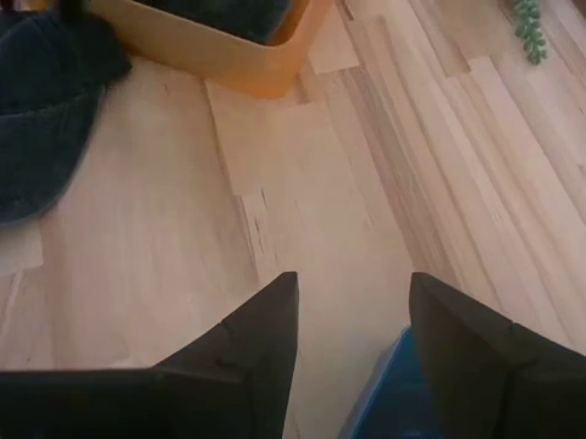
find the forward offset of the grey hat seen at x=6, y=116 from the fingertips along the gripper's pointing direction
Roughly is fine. 184 mm
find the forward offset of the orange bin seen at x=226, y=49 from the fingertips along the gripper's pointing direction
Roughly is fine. 225 mm
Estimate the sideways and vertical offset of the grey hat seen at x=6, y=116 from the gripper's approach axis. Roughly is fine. 229 mm left and 28 mm up
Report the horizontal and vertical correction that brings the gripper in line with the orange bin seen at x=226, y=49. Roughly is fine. 81 mm left and 72 mm up
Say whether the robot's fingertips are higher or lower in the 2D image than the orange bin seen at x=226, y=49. lower
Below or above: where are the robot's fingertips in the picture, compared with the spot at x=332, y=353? above
